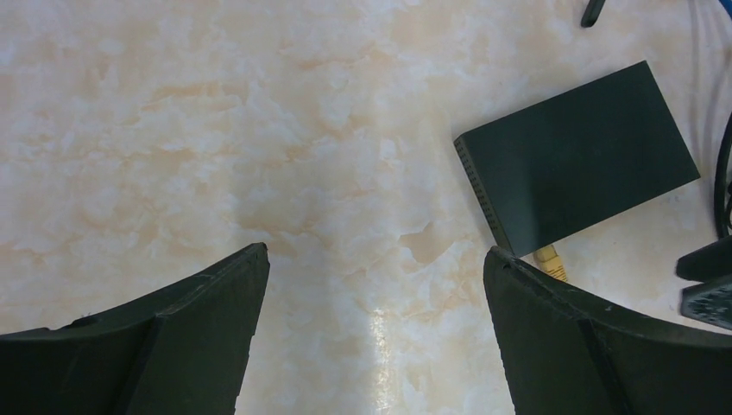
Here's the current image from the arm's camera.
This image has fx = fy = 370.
The camera sees the yellow plug at a depth of 27.6 cm.
With respect to the gripper tips, the lateral displacement of the yellow plug is 13.4 cm right.
